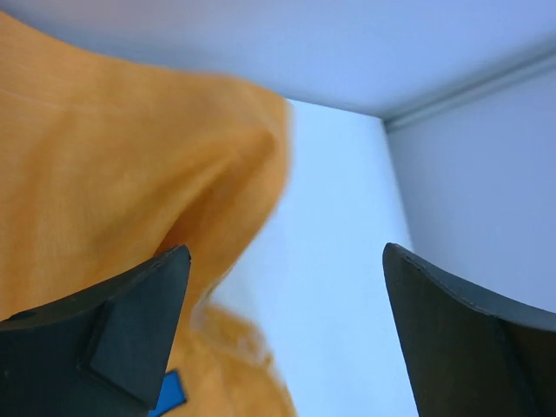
1. Which one is more in the foreground, the spot at 186,327 or the spot at 340,340?
Of the spot at 340,340 and the spot at 186,327, the one nearer the lens is the spot at 186,327.
2. Along the viewing direction, how far away is the spot at 204,187? Roughly is fine.
As far as I can tell, the spot at 204,187 is 28 cm from the camera.
3. Between the spot at 334,401 and the spot at 204,187, how far is it? Roughly is fine.
Measured in 3D, the distance from the spot at 204,187 to the spot at 334,401 is 25 cm.
